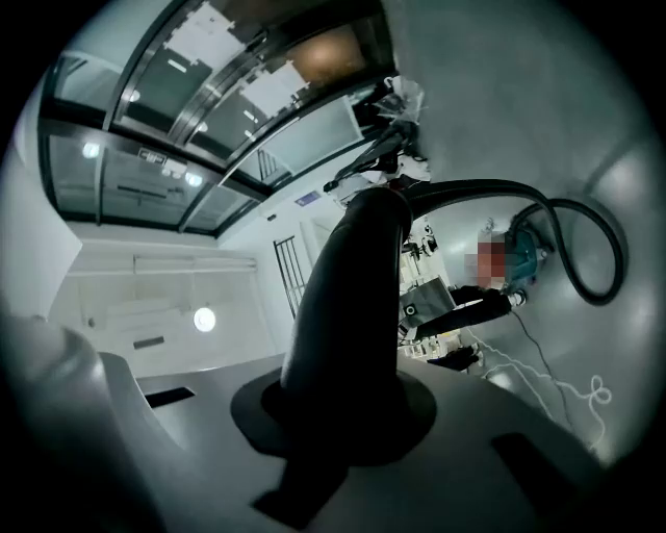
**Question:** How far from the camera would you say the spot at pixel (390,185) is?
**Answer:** I'd estimate 2.75 meters.

